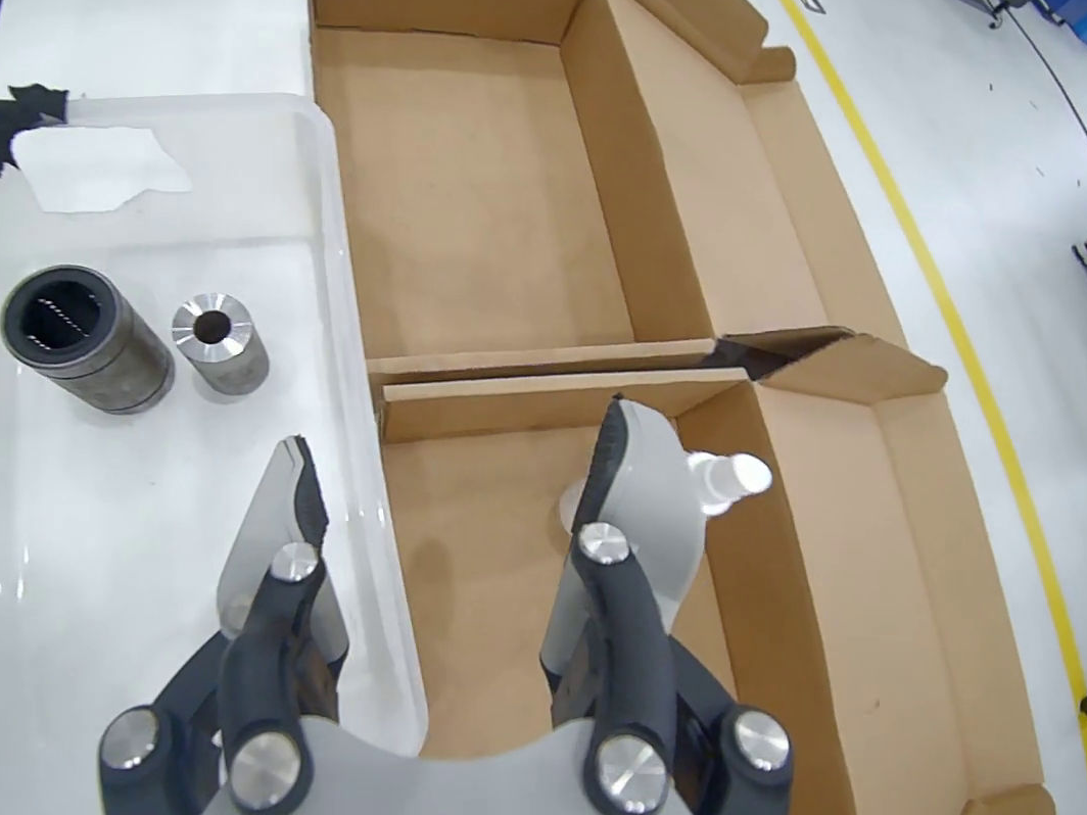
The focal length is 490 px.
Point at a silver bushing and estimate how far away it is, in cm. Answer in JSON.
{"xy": [221, 344], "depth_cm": 24.0}
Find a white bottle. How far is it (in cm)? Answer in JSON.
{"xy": [727, 477], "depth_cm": 17.8}
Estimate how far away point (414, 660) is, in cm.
18.0
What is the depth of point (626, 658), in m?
0.070
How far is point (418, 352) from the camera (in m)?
0.311
